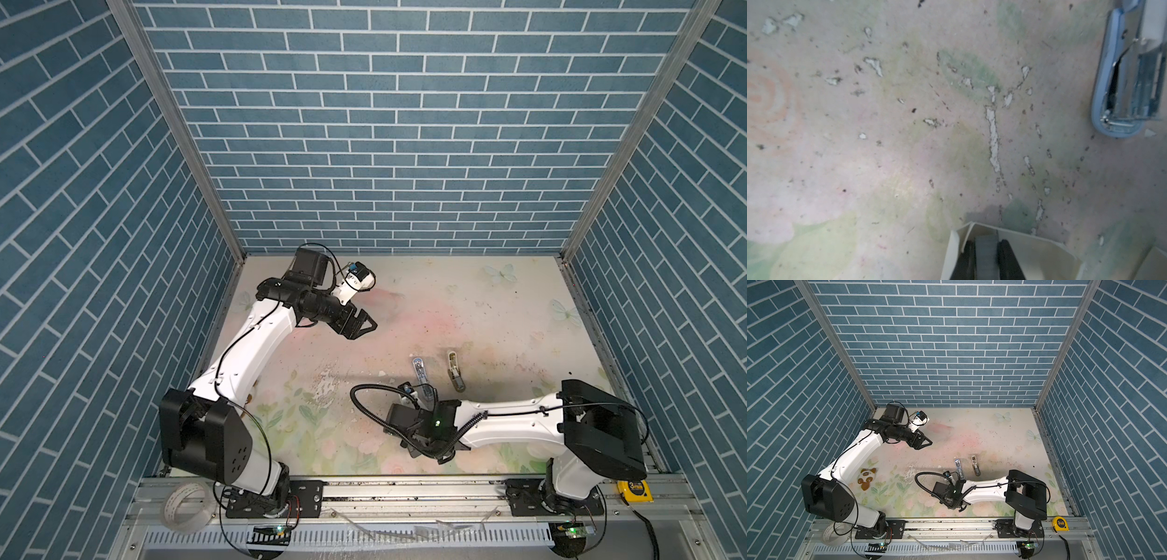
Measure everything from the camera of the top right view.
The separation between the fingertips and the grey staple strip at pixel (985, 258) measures 0.3 inches.
